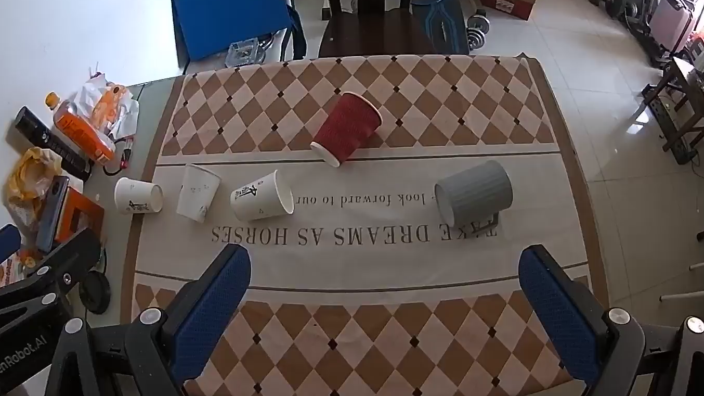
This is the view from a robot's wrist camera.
### If you edit the photo so the grey ribbed mug and the red ribbed paper cup trade places, would the red ribbed paper cup then be on the right or left of the grey ribbed mug? Answer in JSON.
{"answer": "right"}

### If a scanner read this picture from top to bottom, which of the grey ribbed mug or the red ribbed paper cup would get scanned last? Answer in JSON.
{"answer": "the grey ribbed mug"}

### Which sits closer to the frame's right border: the grey ribbed mug or the red ribbed paper cup? Answer in JSON.
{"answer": "the grey ribbed mug"}

